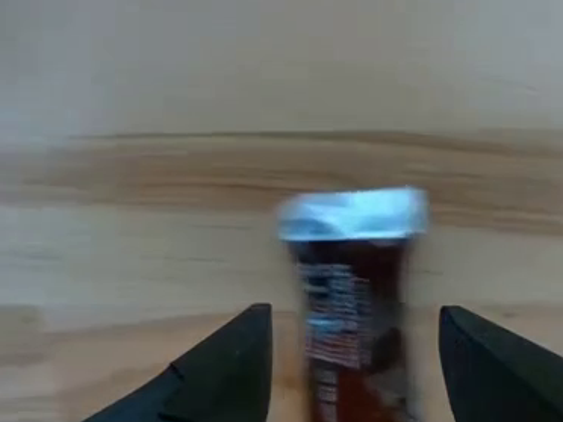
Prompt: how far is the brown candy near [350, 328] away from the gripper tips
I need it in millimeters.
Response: Approx. 9mm

